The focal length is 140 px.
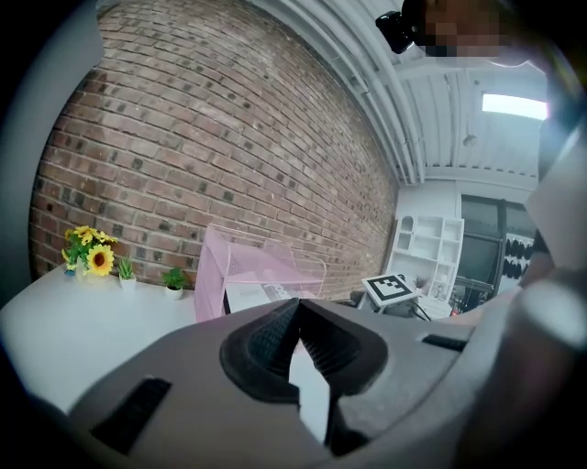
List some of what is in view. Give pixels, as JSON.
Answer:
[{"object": "organizer", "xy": [244, 266]}]

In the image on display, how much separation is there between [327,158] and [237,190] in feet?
2.051

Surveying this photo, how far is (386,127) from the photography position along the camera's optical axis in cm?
116.6

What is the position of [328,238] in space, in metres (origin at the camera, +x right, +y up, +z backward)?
(0.239, -0.046, -0.965)

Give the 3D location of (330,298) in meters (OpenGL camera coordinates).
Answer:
(0.314, -0.585, -1.135)

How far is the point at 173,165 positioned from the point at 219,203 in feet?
0.722

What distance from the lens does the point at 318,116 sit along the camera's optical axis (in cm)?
72.3

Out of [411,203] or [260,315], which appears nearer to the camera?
[260,315]

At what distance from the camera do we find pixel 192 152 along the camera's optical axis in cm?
39.0

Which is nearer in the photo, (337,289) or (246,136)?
(246,136)

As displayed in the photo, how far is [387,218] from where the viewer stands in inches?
73.01

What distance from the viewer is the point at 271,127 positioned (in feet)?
1.841

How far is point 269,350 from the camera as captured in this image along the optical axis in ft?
0.221

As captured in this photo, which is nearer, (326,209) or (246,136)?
(246,136)

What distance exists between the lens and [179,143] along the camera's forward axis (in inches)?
13.87

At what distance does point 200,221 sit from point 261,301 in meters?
0.380

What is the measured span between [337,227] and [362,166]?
679 millimetres

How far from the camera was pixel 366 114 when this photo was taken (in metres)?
1.118
